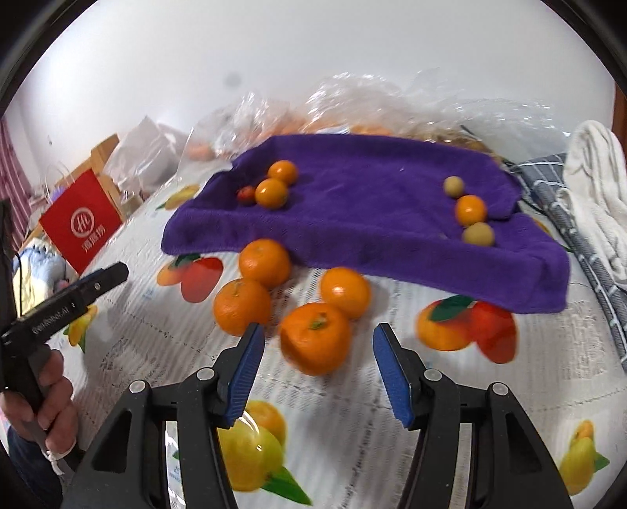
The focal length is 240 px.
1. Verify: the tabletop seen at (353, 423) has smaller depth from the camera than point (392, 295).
Yep.
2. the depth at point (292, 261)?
~19.4 cm.
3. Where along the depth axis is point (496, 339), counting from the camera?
~13.0 cm.
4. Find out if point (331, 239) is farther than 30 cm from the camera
Nope.
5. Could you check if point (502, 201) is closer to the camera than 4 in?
Nope.
